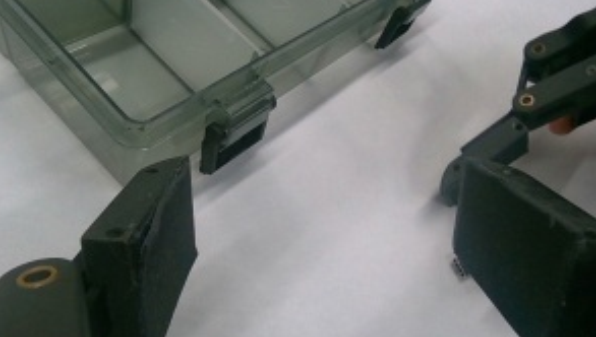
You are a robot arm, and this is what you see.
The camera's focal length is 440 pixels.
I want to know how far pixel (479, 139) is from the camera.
0.176 m from the camera.
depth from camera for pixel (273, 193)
I'd say 0.164 m.
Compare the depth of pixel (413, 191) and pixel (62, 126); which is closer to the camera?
Closer: pixel (62, 126)
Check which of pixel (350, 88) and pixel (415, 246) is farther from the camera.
Pixel (350, 88) is the more distant one.
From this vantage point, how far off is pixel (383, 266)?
Pixel (383, 266) sits about 0.165 m away.
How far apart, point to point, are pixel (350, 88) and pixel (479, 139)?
It comes to 0.062 m.
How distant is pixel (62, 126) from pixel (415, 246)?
It's about 0.137 m.
